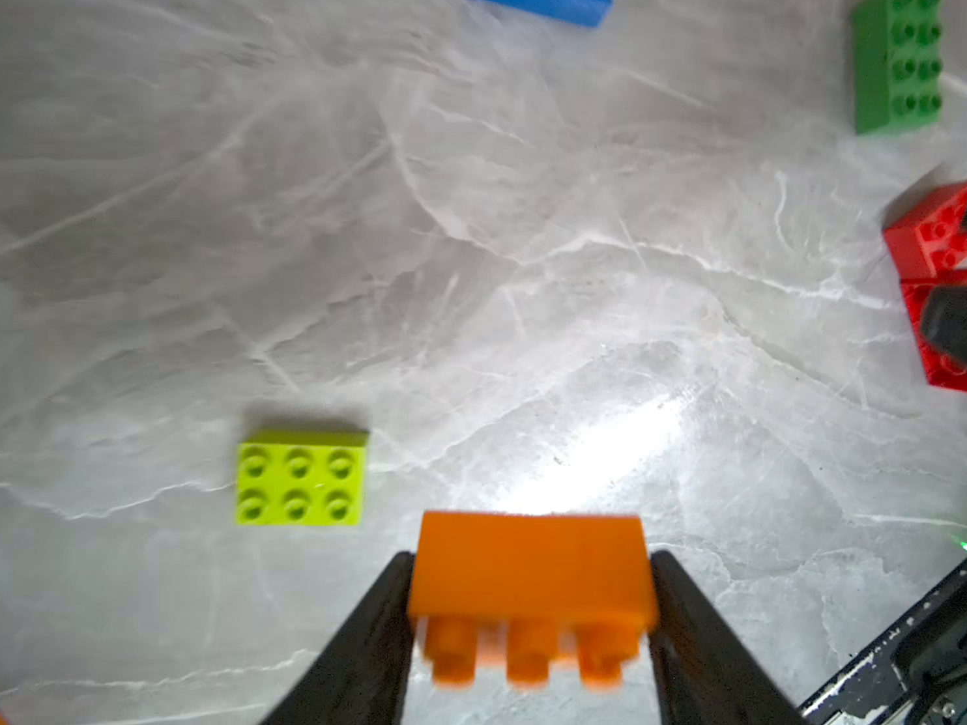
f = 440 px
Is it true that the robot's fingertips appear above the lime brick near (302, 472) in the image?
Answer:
No.
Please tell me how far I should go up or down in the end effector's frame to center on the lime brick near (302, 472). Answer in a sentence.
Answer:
The up/down move of the end effector in its own frame that lines it up with the lime brick near (302, 472) is 4.2 cm down.
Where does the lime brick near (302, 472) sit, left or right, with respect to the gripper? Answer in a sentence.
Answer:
The lateral correction needed for the lime brick near (302, 472) is to the left.
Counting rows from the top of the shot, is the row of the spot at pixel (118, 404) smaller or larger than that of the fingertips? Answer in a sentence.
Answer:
The row number is smaller for the spot at pixel (118, 404).
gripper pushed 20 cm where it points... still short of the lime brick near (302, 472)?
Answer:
No
